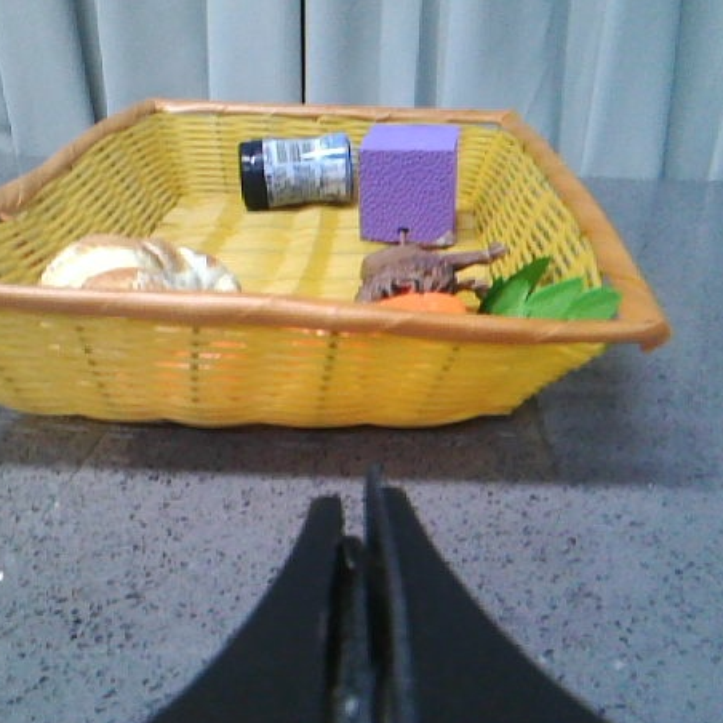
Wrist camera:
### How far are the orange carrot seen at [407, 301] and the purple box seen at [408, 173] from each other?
19.8 cm

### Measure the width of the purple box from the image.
6.0 cm

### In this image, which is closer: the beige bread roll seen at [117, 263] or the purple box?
the beige bread roll

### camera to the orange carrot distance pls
31.0 cm

